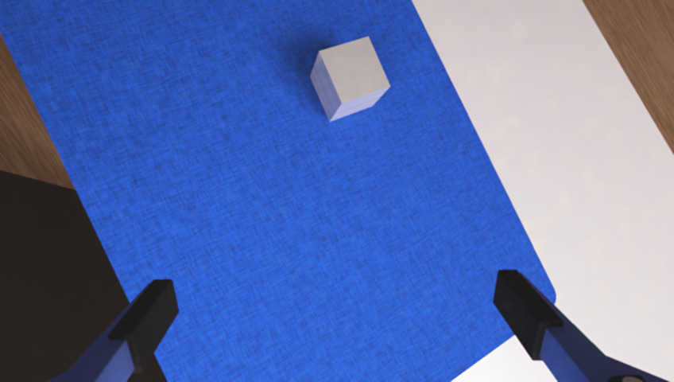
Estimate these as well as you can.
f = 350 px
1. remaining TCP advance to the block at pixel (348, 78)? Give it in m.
About 0.269 meters.
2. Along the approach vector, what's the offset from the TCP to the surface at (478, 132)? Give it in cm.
About 34.4 centimeters.
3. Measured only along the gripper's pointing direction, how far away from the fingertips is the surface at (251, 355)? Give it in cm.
About 17.6 centimeters.
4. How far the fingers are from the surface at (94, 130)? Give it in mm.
About 338 millimeters.
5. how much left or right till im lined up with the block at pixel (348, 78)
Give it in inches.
Right 0.6 inches.
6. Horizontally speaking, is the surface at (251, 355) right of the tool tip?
No.
